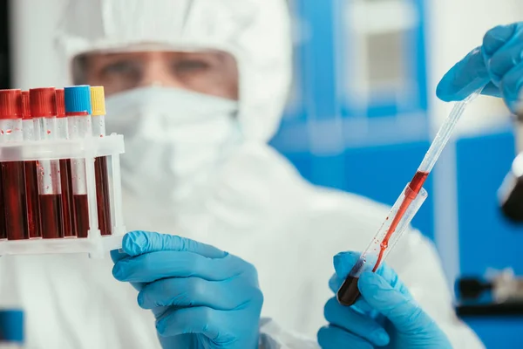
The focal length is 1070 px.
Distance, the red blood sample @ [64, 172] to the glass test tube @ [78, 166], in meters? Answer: 0.010
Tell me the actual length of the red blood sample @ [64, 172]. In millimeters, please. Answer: 106
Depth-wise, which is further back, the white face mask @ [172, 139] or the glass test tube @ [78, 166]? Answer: white face mask
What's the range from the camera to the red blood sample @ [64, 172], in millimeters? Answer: 760
